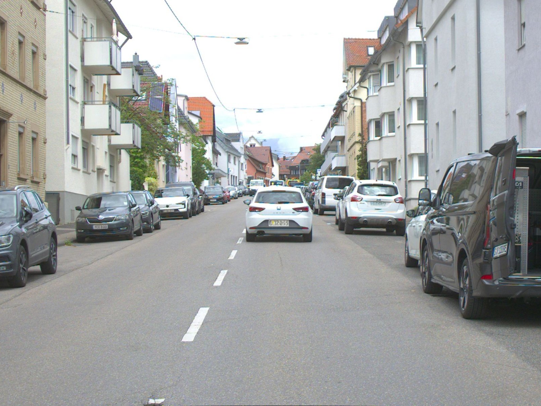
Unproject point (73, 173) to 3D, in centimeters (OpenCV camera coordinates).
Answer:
(-800, -121, 4709)

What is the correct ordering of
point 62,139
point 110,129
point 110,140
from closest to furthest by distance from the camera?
point 62,139
point 110,129
point 110,140

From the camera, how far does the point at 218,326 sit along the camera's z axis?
495 inches

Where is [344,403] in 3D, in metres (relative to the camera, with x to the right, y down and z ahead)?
(0.53, 1.43, 8.32)

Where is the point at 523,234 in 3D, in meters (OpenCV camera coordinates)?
(2.81, 0.35, 12.87)

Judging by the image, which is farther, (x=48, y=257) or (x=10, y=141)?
(x=10, y=141)

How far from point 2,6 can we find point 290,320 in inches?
951

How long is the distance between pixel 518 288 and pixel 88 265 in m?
12.9

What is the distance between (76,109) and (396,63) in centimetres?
2216

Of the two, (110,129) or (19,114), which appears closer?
(19,114)

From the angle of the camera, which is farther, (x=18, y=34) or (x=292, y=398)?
(x=18, y=34)

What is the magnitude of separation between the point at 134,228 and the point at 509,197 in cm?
2295

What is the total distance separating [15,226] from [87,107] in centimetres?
3203

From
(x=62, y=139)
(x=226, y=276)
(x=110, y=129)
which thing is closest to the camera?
(x=226, y=276)

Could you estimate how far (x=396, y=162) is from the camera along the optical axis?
66860mm

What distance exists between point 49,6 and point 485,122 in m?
16.1

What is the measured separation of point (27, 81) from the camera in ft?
124

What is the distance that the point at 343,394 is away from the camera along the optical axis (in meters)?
8.54

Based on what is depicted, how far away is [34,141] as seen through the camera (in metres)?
39.5

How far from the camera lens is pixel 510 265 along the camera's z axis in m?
12.0

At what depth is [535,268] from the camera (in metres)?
12.9

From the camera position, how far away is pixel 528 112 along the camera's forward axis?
29661 mm

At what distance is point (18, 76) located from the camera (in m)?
36.9
